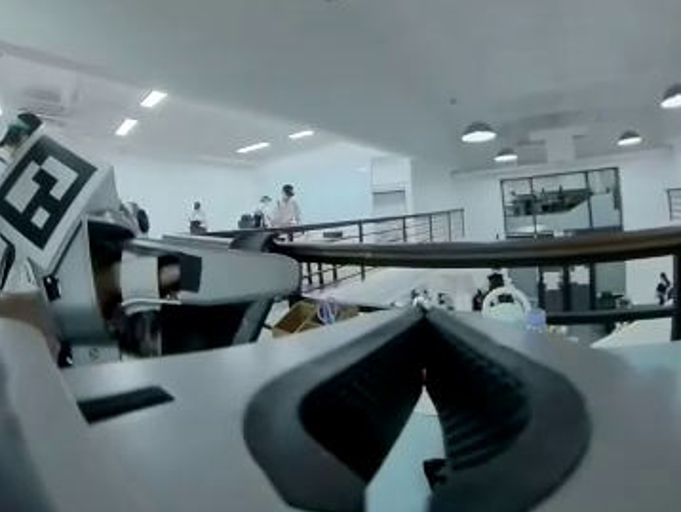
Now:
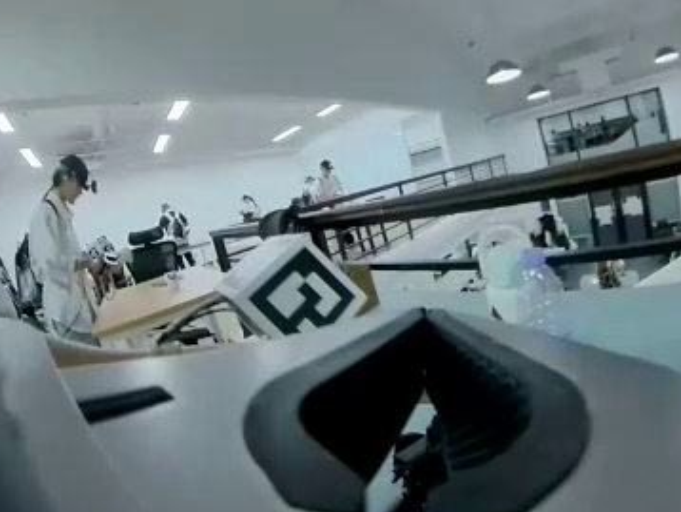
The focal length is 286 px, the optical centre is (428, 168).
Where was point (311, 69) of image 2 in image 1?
[298, 92]
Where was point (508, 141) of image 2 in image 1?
[470, 196]
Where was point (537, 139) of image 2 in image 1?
[497, 199]
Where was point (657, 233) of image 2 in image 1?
[600, 304]
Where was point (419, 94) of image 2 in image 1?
[395, 137]
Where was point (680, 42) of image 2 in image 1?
[643, 129]
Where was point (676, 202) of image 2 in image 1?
[621, 276]
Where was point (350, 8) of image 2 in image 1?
[349, 43]
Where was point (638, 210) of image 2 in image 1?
[584, 279]
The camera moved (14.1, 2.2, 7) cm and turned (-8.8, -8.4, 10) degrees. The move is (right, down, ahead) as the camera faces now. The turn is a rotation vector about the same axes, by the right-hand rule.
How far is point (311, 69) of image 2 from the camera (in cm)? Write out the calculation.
Match in image 1: (298, 92)
Lens distortion: too large to triangulate
Depth by eye ≈ 317.9 cm
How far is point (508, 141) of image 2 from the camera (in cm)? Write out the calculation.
Match in image 1: (470, 196)
Lens distortion: small
Corrected for the turn = (470, 196) rotated by (8.8, 8.4, -10) degrees = (514, 141)
Disparity in x = 514 - 508 = 6 px, too small to triangulate
Depth by eye ≈ 705.0 cm
